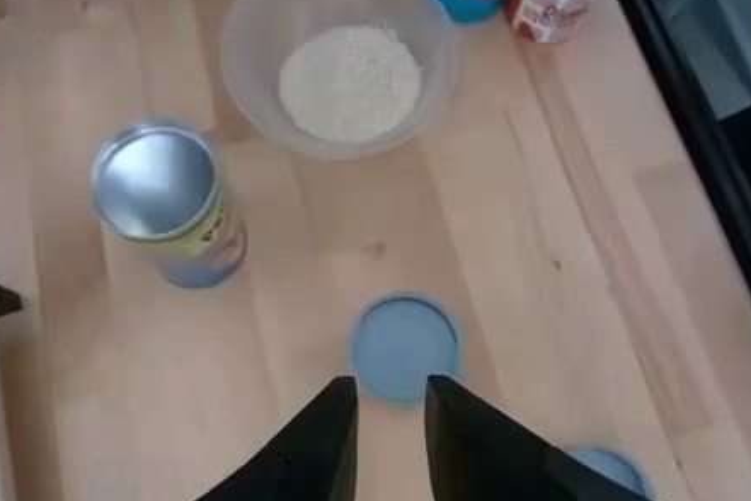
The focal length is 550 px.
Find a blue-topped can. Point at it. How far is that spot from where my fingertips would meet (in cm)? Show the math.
Where the fingertips would meet: at (388, 397), depth ≈ 11.0 cm
Blue-topped can: at (407, 348), depth ≈ 30.9 cm
Ahead = object depth − fingertip depth = 30.9 − 11.0 = 19.9 cm
Right of the fingertips ≈ 2.9 cm
Down from the fingertips ≈ 0.7 cm
Straight-line distance = √(ahead² + right² + down²) = √(19.9² + 2.9² + 0.7²) = 20.1 cm
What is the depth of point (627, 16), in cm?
43.5
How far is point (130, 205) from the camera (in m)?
0.29
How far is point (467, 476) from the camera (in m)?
0.08
